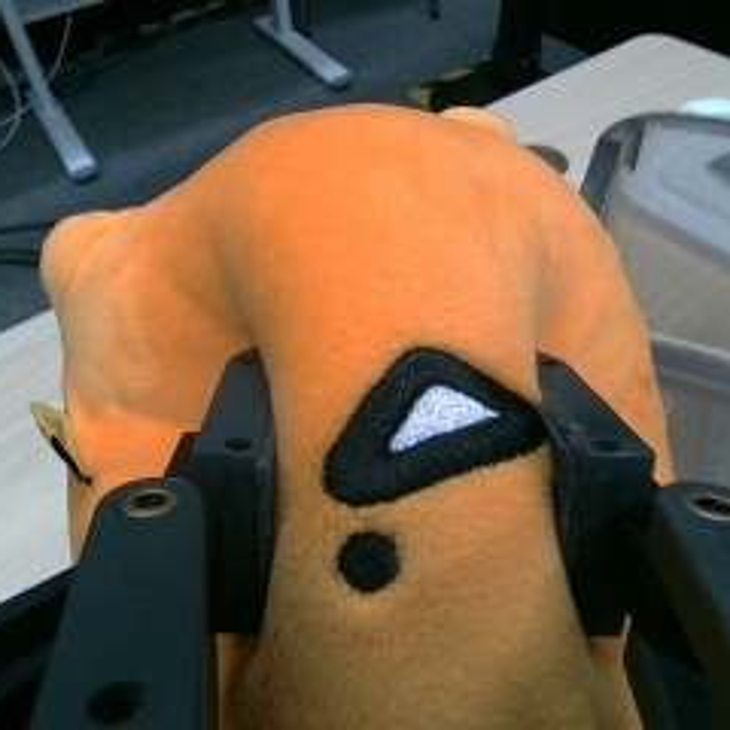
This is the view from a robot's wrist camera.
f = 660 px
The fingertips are 8in off the table.
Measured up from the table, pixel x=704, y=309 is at 0in.
